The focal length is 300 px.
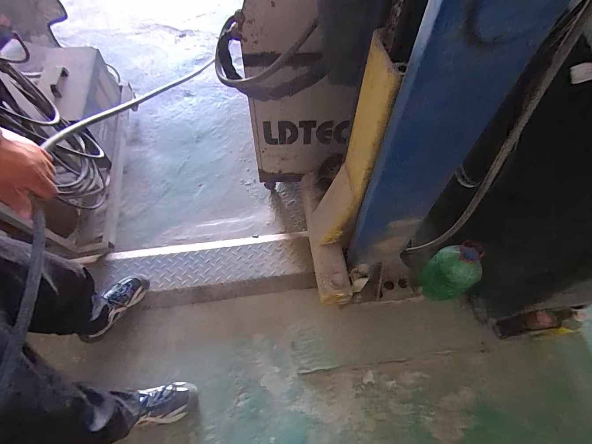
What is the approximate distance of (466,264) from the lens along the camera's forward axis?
3.288ft

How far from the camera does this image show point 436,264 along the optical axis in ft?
3.562

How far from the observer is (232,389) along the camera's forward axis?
1031 mm

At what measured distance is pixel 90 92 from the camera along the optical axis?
137.9 centimetres

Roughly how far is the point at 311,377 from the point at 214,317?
1.375 feet

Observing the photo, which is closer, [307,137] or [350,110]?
[350,110]

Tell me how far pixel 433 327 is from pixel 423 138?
828 mm

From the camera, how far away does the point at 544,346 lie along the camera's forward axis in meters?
1.208

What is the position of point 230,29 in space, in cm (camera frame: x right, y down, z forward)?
(-19.8, -58.3, 92.2)

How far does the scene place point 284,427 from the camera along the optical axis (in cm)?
98.1

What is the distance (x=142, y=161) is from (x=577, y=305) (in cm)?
199.5

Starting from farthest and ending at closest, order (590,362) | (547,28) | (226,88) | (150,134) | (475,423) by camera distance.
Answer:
(226,88) > (150,134) > (590,362) > (475,423) > (547,28)

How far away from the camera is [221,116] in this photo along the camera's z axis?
6.075 ft

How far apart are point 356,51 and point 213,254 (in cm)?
90.1

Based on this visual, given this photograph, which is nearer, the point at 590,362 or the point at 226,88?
the point at 590,362

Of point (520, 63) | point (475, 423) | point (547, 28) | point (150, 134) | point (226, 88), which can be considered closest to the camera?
point (547, 28)

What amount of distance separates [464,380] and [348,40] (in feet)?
3.796

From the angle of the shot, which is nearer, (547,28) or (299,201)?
(547,28)

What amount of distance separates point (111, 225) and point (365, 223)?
1.176 meters

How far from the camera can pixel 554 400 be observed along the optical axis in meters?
1.118

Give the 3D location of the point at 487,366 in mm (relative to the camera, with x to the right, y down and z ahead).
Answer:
(714, 538, 1133)

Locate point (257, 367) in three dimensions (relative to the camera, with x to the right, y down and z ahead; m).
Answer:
(-0.136, 0.516, 1.076)

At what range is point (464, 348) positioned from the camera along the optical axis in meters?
1.129
